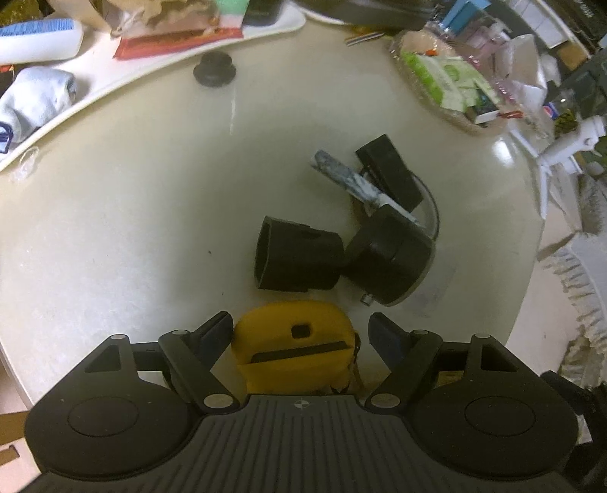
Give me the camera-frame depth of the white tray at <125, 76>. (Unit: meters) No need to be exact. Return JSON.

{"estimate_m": 0.19}

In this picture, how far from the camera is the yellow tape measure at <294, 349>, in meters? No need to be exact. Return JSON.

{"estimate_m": 0.13}

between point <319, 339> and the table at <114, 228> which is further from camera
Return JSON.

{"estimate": "table at <114, 228>"}

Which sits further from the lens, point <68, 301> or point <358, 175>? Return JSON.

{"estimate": "point <358, 175>"}

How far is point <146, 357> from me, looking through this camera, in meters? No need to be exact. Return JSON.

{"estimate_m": 0.08}

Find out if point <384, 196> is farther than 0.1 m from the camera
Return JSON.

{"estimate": true}

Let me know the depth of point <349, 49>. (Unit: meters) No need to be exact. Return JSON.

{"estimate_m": 0.30}

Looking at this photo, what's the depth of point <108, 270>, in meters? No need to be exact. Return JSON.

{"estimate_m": 0.16}

